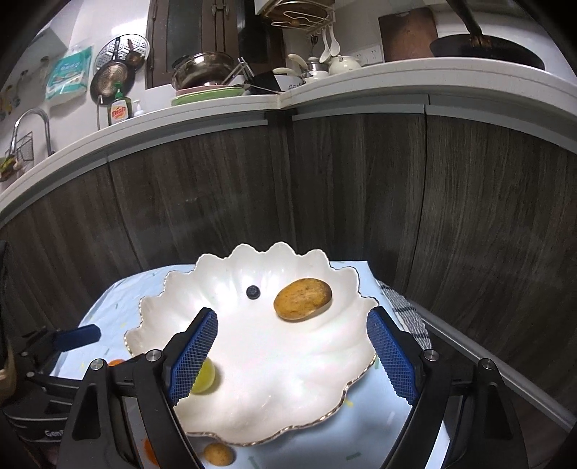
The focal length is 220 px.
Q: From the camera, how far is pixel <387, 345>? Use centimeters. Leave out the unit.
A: 8.6
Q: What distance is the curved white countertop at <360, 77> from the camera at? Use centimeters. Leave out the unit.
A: 25.6
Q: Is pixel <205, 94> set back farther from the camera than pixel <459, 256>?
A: yes
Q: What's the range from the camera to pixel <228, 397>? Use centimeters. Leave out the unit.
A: 19.0
